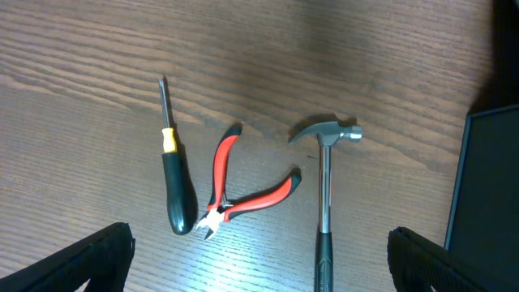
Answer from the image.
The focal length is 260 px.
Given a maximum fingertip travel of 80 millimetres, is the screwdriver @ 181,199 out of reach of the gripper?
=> Yes.
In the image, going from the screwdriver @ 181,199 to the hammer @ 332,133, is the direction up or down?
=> Up.
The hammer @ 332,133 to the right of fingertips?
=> Yes.
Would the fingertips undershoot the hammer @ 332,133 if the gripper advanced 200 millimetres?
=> No.
